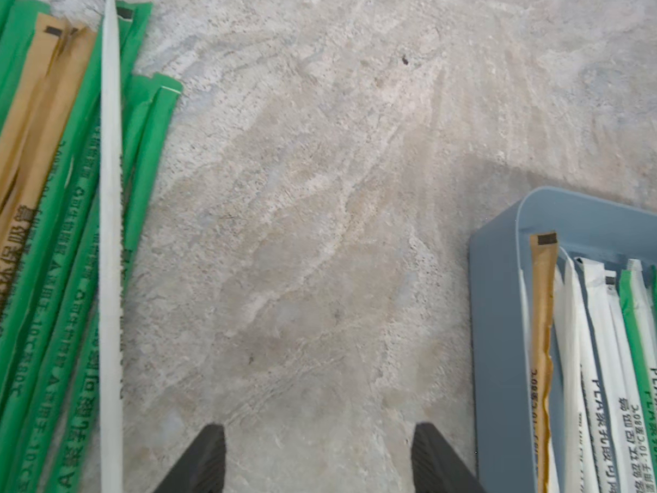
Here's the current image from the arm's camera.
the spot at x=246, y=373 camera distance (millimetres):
157
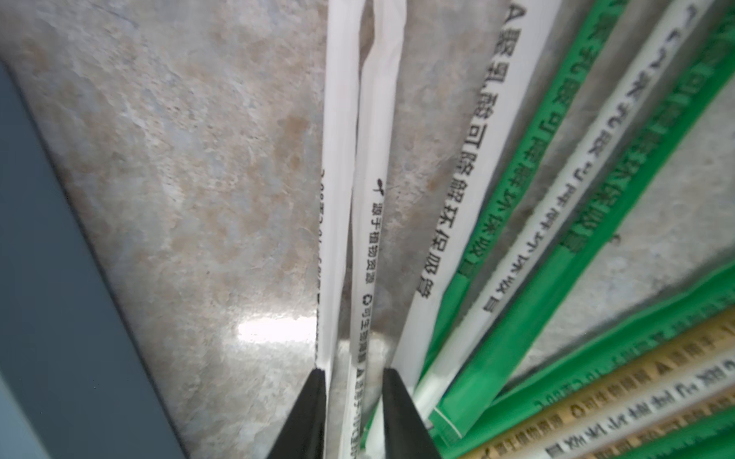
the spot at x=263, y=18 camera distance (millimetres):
85
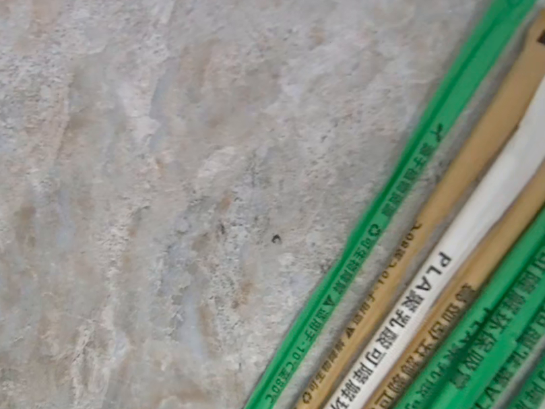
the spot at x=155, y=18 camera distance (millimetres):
185
